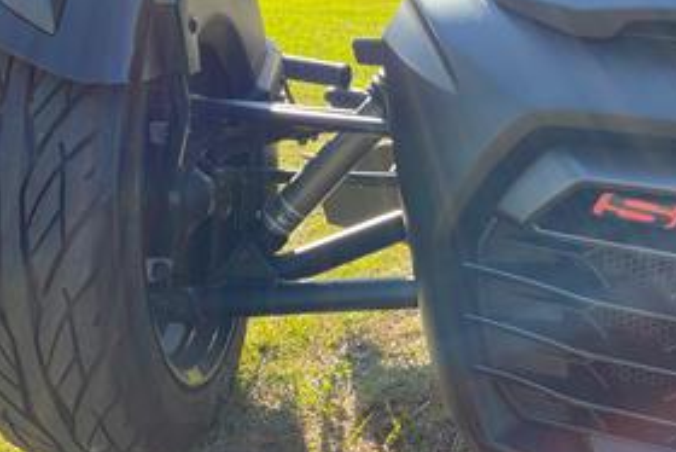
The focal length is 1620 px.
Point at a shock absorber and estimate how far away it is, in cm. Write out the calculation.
Location: (322, 175)
Endpoints: (269, 230), (382, 107)
Size in the image = sqrt((382 - 269)^2 + (230 - 107)^2) = 167 px
Real size: about 17.6 cm
Distance = focal length * real size / size in the image = 1620 * 17.6 / 167 = 170.7 cm
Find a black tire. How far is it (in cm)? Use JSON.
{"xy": [59, 267], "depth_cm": 141.4}
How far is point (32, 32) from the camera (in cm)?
140.7
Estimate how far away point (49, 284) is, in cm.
141.6
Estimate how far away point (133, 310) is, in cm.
146.1
